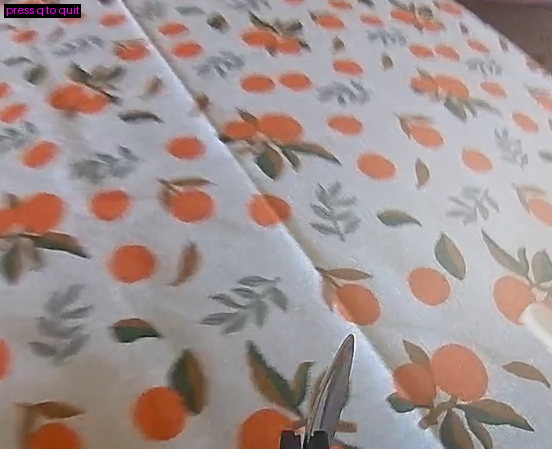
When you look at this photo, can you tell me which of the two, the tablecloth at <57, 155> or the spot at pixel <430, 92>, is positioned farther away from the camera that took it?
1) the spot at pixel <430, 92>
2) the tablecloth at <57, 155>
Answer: 1)
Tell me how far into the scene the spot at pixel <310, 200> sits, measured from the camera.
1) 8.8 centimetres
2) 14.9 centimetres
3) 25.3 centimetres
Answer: 3)
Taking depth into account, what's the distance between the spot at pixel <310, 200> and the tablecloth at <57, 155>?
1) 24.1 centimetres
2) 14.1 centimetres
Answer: 2)
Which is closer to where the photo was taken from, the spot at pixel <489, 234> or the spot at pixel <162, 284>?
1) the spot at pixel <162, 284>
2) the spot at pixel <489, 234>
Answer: 1)
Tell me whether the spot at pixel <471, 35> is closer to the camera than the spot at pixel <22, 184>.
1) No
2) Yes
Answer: 1)
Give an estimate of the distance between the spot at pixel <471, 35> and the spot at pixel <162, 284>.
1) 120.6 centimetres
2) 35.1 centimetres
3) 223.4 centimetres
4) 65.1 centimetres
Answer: 2)
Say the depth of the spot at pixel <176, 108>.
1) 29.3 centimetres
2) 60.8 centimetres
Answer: 1)
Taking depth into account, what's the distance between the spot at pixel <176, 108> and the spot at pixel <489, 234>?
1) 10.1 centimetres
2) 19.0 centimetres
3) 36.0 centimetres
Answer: 2)
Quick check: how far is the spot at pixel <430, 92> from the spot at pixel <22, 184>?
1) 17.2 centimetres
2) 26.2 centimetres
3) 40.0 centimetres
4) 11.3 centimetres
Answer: 2)
